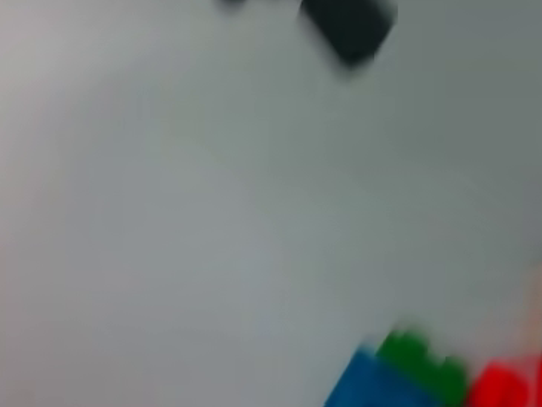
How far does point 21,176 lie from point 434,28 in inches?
6.59

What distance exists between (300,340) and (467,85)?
0.12 metres

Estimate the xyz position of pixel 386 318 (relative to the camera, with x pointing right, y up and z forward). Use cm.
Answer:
(4.0, -4.0, 31.0)

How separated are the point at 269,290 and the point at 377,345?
0.04 metres

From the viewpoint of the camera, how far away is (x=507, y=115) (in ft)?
1.08

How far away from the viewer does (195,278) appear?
326 millimetres

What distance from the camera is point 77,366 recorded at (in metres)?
0.32

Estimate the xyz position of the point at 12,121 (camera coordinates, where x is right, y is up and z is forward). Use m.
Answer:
(-0.099, 0.032, 0.359)

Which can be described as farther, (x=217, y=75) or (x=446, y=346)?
(x=217, y=75)

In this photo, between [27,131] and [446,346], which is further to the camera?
[27,131]

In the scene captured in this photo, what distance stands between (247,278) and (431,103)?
95 millimetres

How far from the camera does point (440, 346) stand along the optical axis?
0.30 m

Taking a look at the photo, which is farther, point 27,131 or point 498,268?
point 27,131

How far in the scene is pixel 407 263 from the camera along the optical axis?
316 millimetres

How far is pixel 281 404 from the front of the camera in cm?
30.5

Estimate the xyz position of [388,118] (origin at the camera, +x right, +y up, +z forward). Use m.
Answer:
(0.044, 0.032, 0.337)

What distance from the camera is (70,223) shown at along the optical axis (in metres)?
0.34

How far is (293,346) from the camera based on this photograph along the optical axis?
0.31 m

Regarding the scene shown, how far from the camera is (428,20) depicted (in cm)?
34.9

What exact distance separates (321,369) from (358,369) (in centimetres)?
1.7
